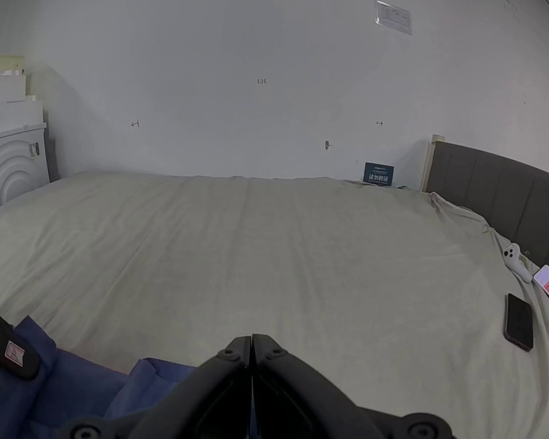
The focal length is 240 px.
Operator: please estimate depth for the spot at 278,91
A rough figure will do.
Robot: ~1.01 m
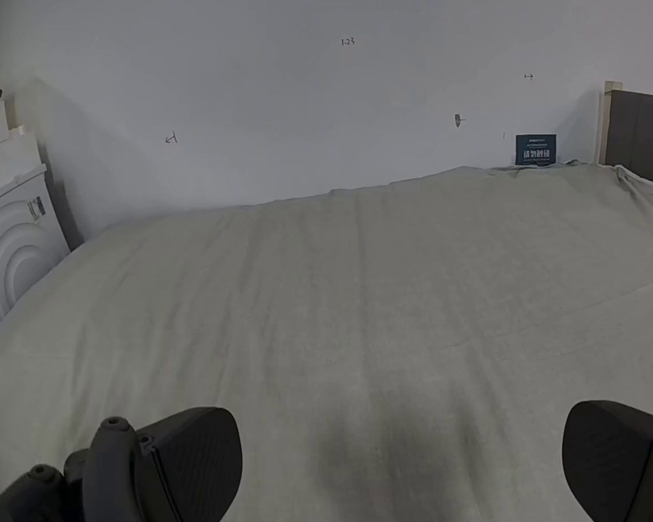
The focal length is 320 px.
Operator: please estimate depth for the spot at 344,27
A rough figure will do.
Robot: ~0.82 m
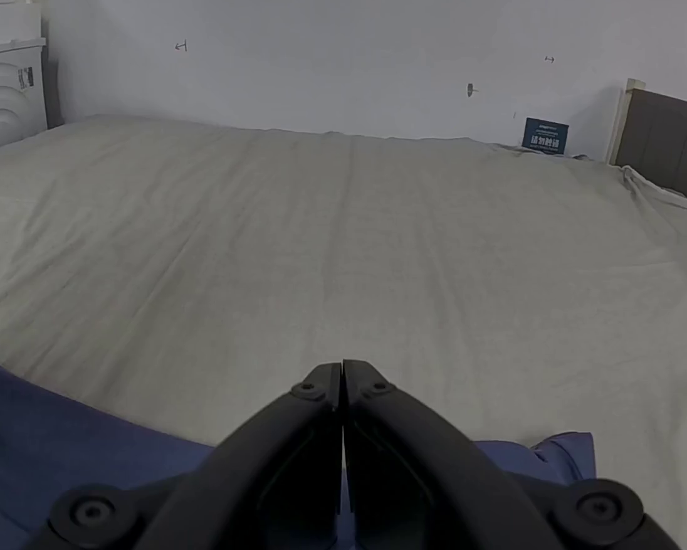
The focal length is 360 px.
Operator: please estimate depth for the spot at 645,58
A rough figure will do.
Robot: ~0.82 m
